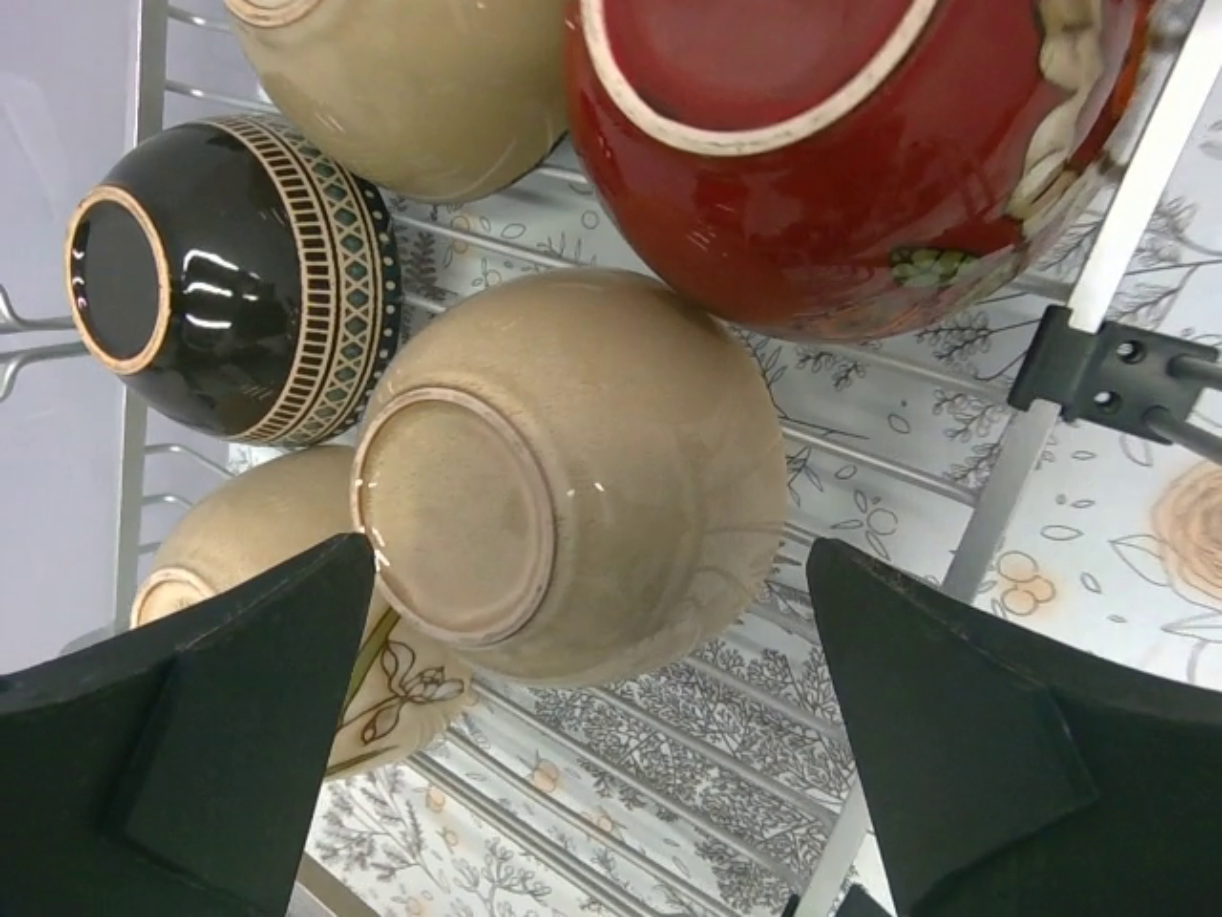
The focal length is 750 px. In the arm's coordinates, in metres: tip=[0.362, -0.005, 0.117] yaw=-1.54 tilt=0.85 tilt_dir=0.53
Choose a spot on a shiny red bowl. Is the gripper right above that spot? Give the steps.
Shiny red bowl: at (842, 170)
Going straight down, the gripper lands at: (594, 553)
Error right in the picture ≈ 0.046 m
Error up in the picture ≈ 0.069 m
Picture right, in the arm's axes = (cos(yaw), sin(yaw)) = (cos(-1.54), sin(-1.54)) = (0.031, -1.000)
Picture up, in the arm's axes = (-sin(yaw), cos(yaw)) = (1.000, 0.031)
Move = error right × picture right + error up × picture up = 0.046 × (0.031, -1.000) + 0.069 × (1.000, 0.031) = (0.070, -0.044) m
New position = tip + move = (0.362, -0.005) + (0.070, -0.044) = (0.432, -0.049) m
Distance to move = √(0.070² + (-0.044)²) = 0.083 m
Lined up (within 0.02 m)? 0.083 ≥ 0.02, so no
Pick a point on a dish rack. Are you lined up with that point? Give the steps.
Dish rack: at (1020, 444)
Going straight down, the gripper lands at: (594, 553)
Error right in the picture ≈ 0.074 m
Error up in the picture ≈ 0.024 m
Picture right, in the arm's axes = (cos(yaw), sin(yaw)) = (cos(-1.54), sin(-1.54)) = (0.031, -1.000)
Picture up, in the arm's axes = (-sin(yaw), cos(yaw)) = (1.000, 0.031)
Move = error right × picture right + error up × picture up = 0.074 × (0.031, -1.000) + 0.024 × (1.000, 0.031) = (0.026, -0.073) m
New position = tip + move = (0.362, -0.005) + (0.026, -0.073) = (0.388, -0.078) m
Distance to move = √(0.026² + (-0.073)²) = 0.077 m
Lined up (within 0.02 m)? 0.077 ≥ 0.02, so no
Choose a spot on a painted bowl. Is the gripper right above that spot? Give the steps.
Painted bowl: at (231, 262)
Going straight down, the gripper lands at: (594, 553)
Error right in the picture ≈ -0.122 m
Error up in the picture ≈ 0.064 m
Picture right, in the arm's axes = (cos(yaw), sin(yaw)) = (cos(-1.54), sin(-1.54)) = (0.031, -1.000)
Picture up, in the arm's axes = (-sin(yaw), cos(yaw)) = (1.000, 0.031)
Move = error right × picture right + error up × picture up = -0.122 × (0.031, -1.000) + 0.064 × (1.000, 0.031) = (0.060, 0.124) m
New position = tip + move = (0.362, -0.005) + (0.060, 0.124) = (0.422, 0.119) m
Distance to move = √(0.060² + 0.124²) = 0.138 m
Lined up (within 0.02 m)? 0.138 ≥ 0.02, so no
